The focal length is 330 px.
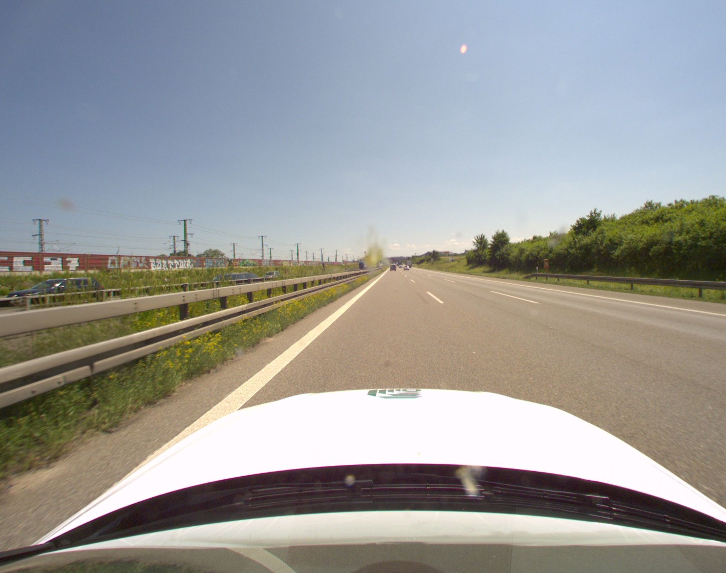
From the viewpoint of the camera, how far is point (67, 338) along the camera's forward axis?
546 centimetres

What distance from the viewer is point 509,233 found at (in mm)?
60987

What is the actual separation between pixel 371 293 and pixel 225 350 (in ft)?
43.6

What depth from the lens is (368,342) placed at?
6617mm

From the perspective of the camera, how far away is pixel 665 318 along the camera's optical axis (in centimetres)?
831

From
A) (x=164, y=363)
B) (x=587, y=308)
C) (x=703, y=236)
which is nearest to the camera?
(x=164, y=363)

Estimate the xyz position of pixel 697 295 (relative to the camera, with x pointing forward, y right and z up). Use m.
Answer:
(12.77, 14.11, -0.38)

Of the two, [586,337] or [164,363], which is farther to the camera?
[586,337]

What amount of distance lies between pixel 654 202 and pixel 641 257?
928 cm

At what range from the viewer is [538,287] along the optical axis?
20358 millimetres

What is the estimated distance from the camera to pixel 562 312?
9.70m

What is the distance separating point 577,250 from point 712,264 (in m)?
13.6

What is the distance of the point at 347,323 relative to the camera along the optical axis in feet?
29.5

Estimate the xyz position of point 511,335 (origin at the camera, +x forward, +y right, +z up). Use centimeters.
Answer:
(687, 319, -102)

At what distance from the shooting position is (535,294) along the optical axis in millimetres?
15789

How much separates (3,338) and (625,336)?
9281 mm

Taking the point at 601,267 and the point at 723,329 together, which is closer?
the point at 723,329

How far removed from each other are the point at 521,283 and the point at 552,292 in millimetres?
9260

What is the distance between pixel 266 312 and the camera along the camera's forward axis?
857 centimetres

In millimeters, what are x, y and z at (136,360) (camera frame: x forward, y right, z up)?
(4542, -2877, -921)

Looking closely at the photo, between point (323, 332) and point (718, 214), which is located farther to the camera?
point (718, 214)

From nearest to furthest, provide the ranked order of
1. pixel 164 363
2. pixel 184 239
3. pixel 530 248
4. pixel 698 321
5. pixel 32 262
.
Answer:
pixel 164 363 → pixel 698 321 → pixel 32 262 → pixel 530 248 → pixel 184 239

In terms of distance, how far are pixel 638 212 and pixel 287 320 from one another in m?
44.0
